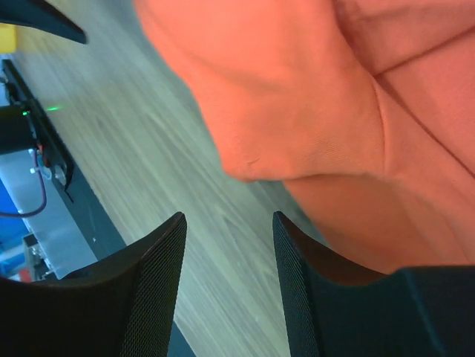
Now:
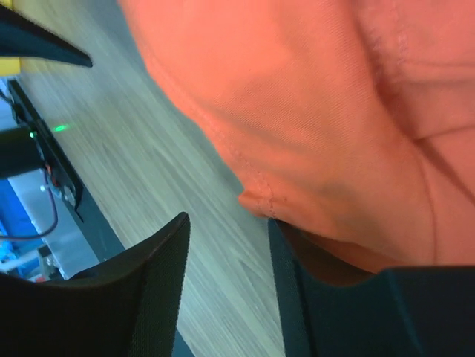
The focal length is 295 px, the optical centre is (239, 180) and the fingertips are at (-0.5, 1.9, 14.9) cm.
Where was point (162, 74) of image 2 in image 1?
[157, 31]
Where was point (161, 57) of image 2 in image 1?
[157, 11]
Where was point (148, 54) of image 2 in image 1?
[145, 15]
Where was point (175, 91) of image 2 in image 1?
[169, 48]
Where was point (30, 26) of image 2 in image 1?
out of view
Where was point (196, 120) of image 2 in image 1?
[186, 79]
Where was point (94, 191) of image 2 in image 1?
[86, 168]
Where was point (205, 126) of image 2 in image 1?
[194, 84]
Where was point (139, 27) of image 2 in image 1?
out of view
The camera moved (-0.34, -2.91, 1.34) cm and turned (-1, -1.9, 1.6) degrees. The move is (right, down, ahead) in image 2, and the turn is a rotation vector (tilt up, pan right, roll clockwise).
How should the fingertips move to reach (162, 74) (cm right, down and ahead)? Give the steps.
Same point in image 1: (157, 31)
Lens distortion: small
With the camera's turn undone = (157, 31) rotated by (1, 1.9, -1.6) degrees = (163, 28)
Disparity in y = 28 − 74 = -46 px
Pixels from centre = 28 − 180 = -152 px
Depth = (focal length × move down − pixels from centre × move ahead) / disparity = (295 × (-2.91) − (-152) × 1.34) / (-46) = (-858.45 − (-203.68)) / (-46) = -654.77 / (-46) = 14.2 cm
Right of the camera = (x − centre x) × depth / focal length = (162 − 239) × 14.2 / 295 = -3.7 cm
Down from the camera = (y − centre y) × depth / focal length = (74 − 180) × 14.2 / 295 = -5.1 cm
Offset = (right, down, depth) − fingertips = (-3.7, -5.1, 14.2) − (-0.5, 1.9, 14.9) = (-3.2, -7.0, -0.7) cm
Between the fingers? no
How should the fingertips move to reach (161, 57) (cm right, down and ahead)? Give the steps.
Same point in image 1: (157, 11)
Lens distortion: small
With the camera's turn undone = (157, 11) rotated by (1, 1.9, -1.6) degrees = (162, 8)
Disparity in y = 8 − 57 = -49 px
Pixels from centre = 8 − 180 = -172 px
Depth = (focal length × move down − pixels from centre × move ahead) / disparity = (295 × (-2.91) − (-172) × 1.34) / (-49) = (-858.45 − (-230.48)) / (-49) = -627.97 / (-49) = 12.8 cm
Right of the camera = (x − centre x) × depth / focal length = (161 − 239) × 12.8 / 295 = -3.4 cm
Down from the camera = (y − centre y) × depth / focal length = (57 − 180) × 12.8 / 295 = -5.3 cm
Offset = (right, down, depth) − fingertips = (-3.4, -5.3, 12.8) − (-0.5, 1.9, 14.9) = (-2.9, -7.2, -2.1) cm
Between the fingers? no
